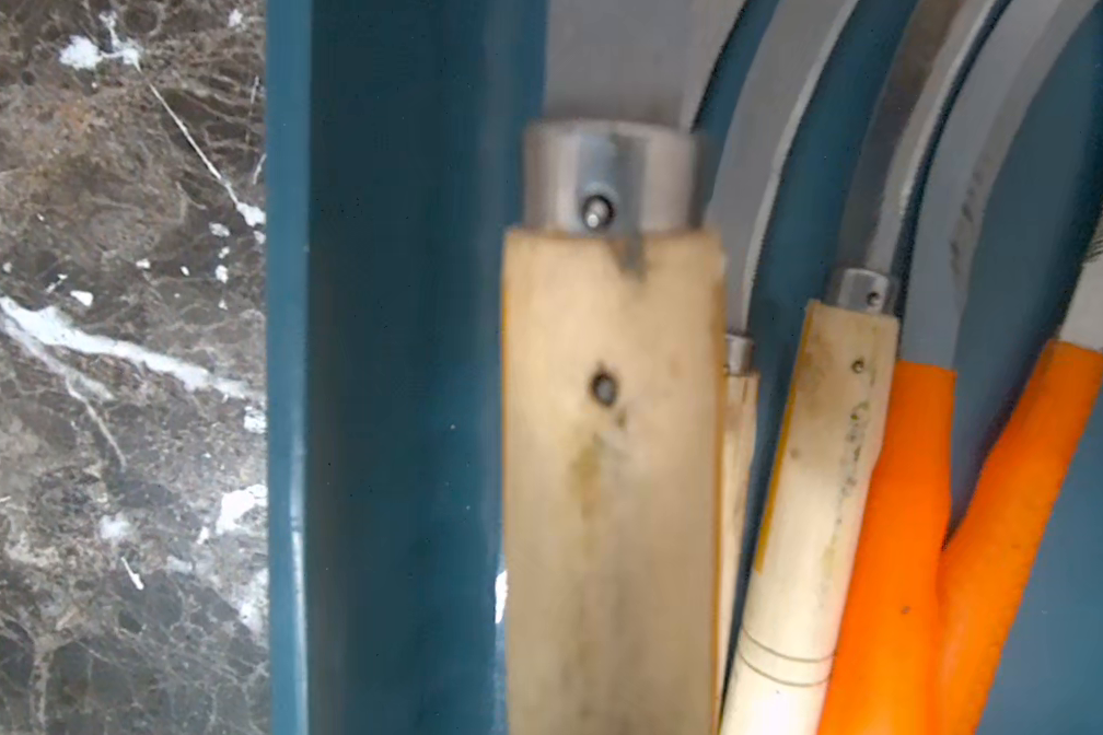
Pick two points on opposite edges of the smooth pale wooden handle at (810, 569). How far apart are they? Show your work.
Real size: about 2.2 cm
Edge pixels: (755, 557), (850, 578)
Size in pixels = sqrt((850 - 755)^2 + (578 - 557)^2) = 97 px
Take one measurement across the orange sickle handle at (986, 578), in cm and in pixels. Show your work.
Real size: about 2.1 cm
Edge pixels: (940, 562), (1023, 592)
Size in pixels = sqrt((1023 - 940)^2 + (592 - 562)^2) = 88 px
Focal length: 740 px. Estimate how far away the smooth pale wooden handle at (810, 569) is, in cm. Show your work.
Depth = focal length * real size / size in pixels = 740 * 2.2 / 97 = 16.8 cm
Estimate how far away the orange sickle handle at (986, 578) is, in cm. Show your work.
Depth = focal length * real size / size in pixels = 740 * 2.1 / 88 = 17.7 cm
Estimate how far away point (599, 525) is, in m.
0.065
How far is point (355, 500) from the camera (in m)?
0.142
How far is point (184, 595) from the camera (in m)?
0.210
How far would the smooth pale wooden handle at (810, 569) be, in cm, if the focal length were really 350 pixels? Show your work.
Depth = focal length * real size / size in pixels = 350 * 2.2 / 97 = 7.9 cm
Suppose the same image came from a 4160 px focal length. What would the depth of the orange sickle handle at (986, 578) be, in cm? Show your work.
Depth = focal length * real size / size in pixels = 4160 * 2.1 / 88 = 99.3 cm
